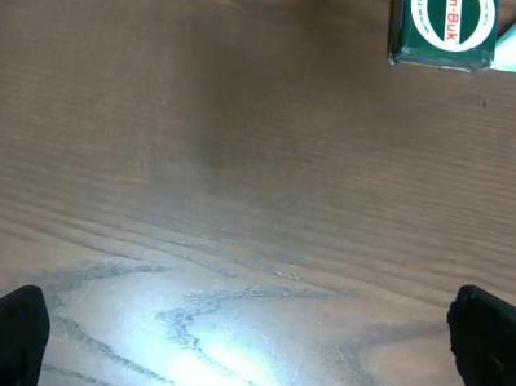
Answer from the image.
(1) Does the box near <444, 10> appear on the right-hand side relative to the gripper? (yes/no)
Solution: Yes
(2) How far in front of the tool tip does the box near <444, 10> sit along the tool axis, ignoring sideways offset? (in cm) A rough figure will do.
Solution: ~21 cm
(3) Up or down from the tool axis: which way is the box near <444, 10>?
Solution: Up
